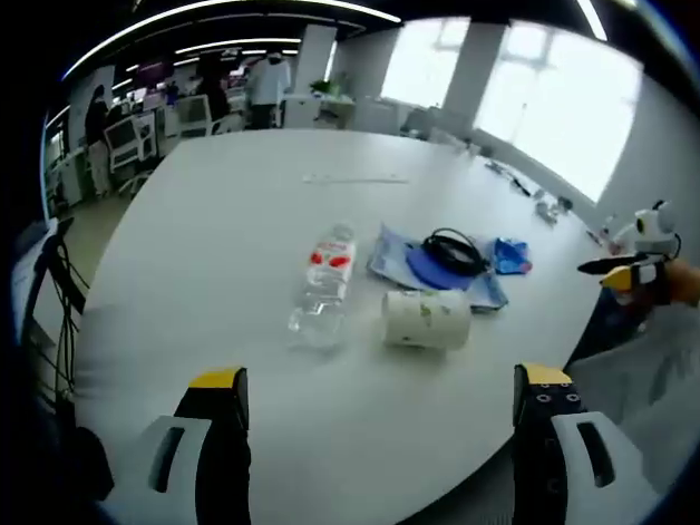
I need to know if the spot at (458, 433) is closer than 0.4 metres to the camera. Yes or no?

Yes

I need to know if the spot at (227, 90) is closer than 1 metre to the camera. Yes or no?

No

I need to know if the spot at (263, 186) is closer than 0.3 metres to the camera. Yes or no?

No

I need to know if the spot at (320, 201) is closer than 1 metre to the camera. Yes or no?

Yes

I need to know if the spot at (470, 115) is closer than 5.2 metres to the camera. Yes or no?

Yes

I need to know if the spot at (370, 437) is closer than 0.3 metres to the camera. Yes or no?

Yes

